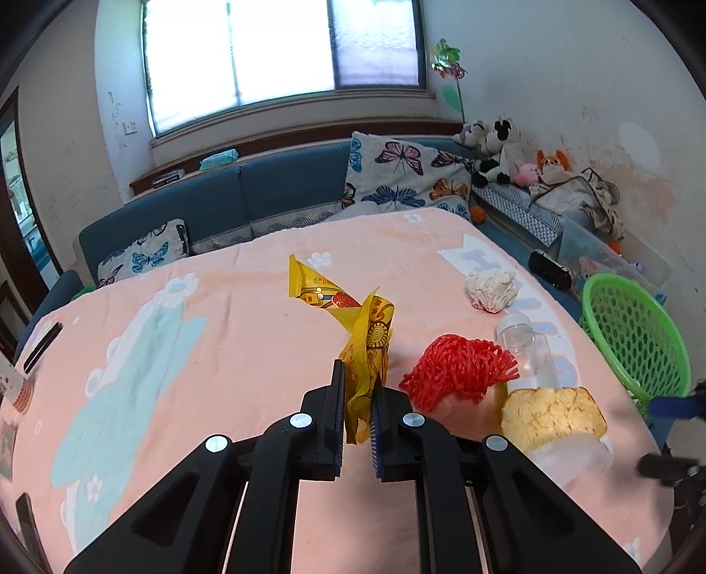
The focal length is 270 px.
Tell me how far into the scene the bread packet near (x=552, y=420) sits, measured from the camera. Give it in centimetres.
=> 14.0 cm from the camera.
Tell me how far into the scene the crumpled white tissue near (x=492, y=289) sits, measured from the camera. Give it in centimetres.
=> 27.6 cm from the camera.
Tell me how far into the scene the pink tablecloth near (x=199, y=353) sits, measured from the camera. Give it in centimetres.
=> 28.4 cm from the camera.
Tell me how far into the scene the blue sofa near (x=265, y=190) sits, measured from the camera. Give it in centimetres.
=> 108.0 cm from the camera.
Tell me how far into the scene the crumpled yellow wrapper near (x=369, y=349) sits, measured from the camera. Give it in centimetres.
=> 10.3 cm from the camera.
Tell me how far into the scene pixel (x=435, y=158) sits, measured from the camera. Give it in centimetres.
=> 105.8 cm from the camera.
